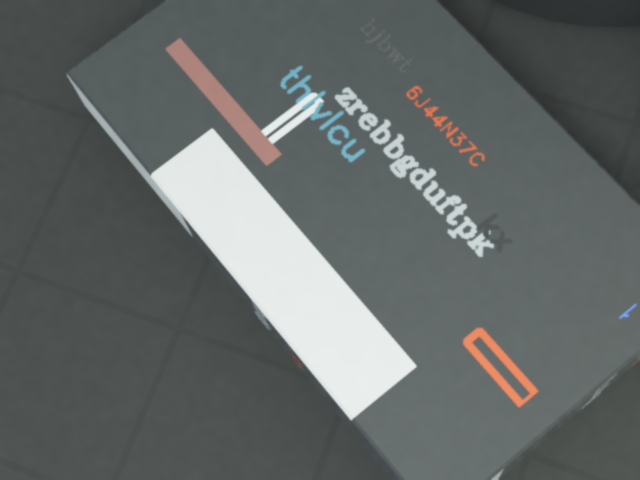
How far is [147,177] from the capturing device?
0.326 meters

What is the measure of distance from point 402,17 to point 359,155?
4.2 centimetres

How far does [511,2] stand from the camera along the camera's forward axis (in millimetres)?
341

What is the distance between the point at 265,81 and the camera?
32.0 cm

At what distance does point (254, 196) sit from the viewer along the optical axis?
1.016 ft

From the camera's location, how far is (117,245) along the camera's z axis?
1.090ft

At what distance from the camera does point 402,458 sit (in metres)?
0.285

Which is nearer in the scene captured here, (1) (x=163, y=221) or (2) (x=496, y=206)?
(2) (x=496, y=206)

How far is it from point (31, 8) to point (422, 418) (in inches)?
6.86

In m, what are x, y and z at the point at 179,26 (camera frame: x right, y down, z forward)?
(-0.039, -0.059, 0.328)

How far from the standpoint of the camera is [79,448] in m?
0.314

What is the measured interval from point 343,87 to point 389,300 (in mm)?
61

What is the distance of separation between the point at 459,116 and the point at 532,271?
0.152ft

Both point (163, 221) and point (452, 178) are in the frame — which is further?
point (163, 221)

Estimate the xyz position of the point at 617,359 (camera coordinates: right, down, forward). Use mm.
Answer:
(72, 29, 289)

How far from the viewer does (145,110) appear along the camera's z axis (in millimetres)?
320

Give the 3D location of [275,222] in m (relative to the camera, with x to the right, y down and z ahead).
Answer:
(-0.011, -0.005, 0.307)

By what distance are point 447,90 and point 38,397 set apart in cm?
13.7

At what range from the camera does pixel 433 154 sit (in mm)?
310

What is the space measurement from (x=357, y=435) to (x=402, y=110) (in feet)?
0.282
